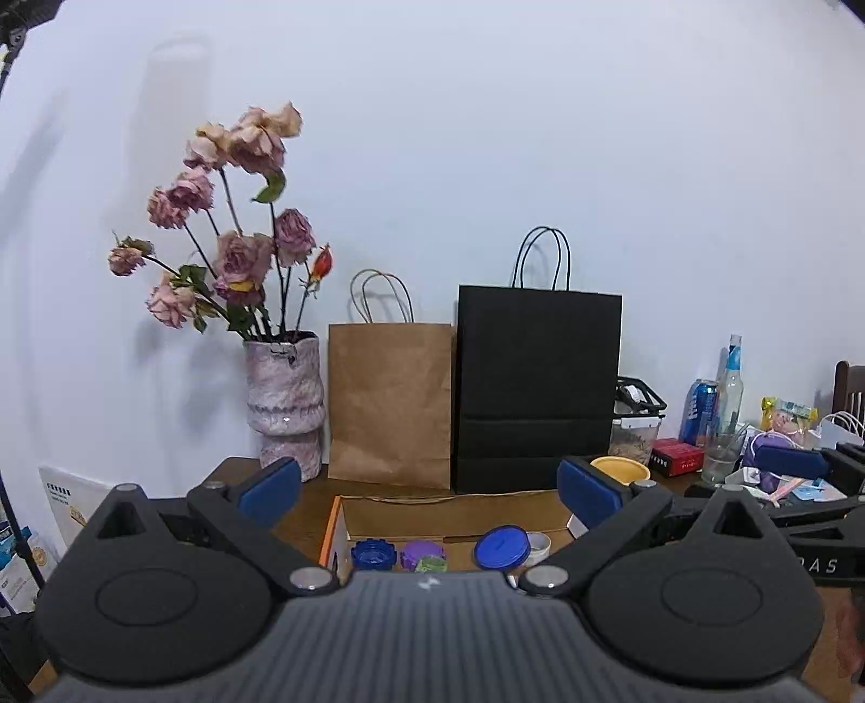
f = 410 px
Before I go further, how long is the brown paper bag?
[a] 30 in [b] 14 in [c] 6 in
b
